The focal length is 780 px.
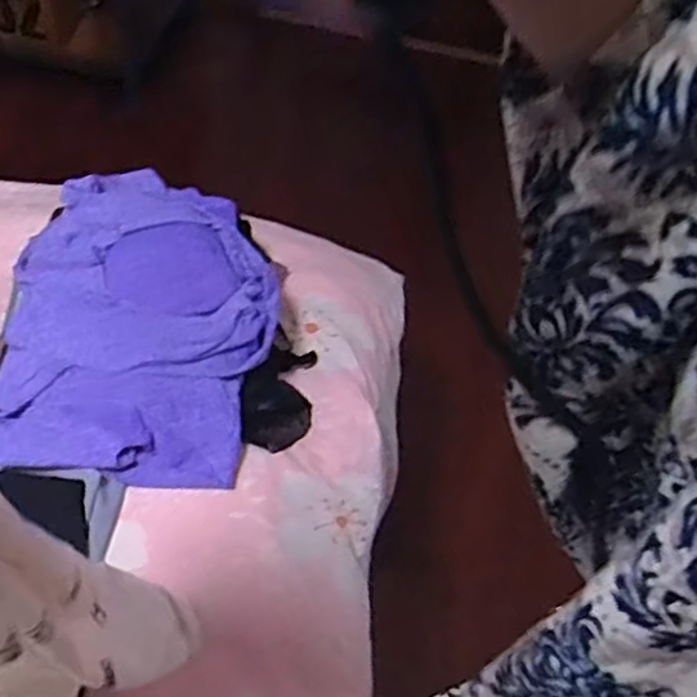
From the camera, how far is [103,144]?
2431mm

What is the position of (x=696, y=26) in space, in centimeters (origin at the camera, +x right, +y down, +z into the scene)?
(7.3, -6.7, 17.6)

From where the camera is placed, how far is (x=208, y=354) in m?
0.890

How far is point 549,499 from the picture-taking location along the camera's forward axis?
312 mm

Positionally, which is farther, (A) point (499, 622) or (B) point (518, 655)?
(A) point (499, 622)

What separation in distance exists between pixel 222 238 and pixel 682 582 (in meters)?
0.851

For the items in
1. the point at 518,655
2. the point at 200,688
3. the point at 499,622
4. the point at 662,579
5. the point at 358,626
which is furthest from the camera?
the point at 499,622

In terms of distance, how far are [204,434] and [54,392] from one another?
0.167 metres

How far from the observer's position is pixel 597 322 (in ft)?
0.777

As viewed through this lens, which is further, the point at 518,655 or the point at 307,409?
the point at 307,409

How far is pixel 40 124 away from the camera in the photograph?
2468 mm

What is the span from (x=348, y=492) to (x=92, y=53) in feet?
5.942

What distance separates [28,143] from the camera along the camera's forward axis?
8.168ft

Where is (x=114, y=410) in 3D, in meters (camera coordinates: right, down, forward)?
(-0.256, 0.068, 0.841)

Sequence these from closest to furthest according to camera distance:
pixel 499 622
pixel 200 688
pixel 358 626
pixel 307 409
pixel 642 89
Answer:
pixel 642 89 → pixel 200 688 → pixel 358 626 → pixel 307 409 → pixel 499 622

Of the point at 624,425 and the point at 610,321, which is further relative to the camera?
the point at 624,425

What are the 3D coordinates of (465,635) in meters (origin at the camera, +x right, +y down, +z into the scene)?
(0.216, 0.531, 1.414)

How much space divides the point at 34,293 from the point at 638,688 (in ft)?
2.567

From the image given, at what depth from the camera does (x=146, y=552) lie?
806 mm

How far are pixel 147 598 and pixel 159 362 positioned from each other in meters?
0.259

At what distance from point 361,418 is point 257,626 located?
287mm

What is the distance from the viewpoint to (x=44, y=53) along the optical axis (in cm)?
237.9

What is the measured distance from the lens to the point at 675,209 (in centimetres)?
20.8
